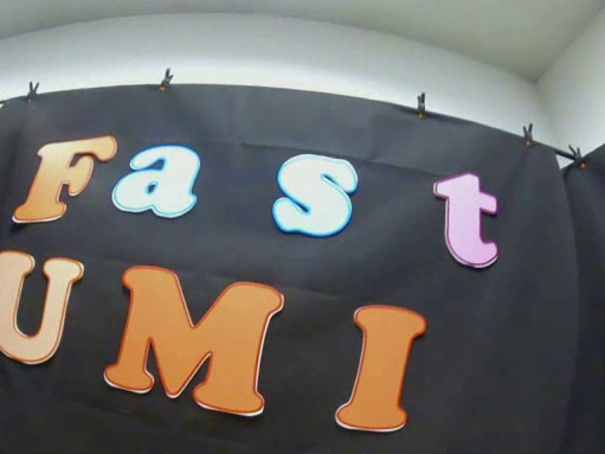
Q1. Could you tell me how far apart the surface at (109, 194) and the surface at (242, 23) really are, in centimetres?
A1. 176.3

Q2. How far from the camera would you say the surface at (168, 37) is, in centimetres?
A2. 184.3

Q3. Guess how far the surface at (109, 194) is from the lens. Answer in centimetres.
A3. 87.1

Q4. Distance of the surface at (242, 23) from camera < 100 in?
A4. yes

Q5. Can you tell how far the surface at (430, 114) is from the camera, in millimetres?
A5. 1068

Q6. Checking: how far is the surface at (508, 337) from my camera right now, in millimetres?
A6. 759

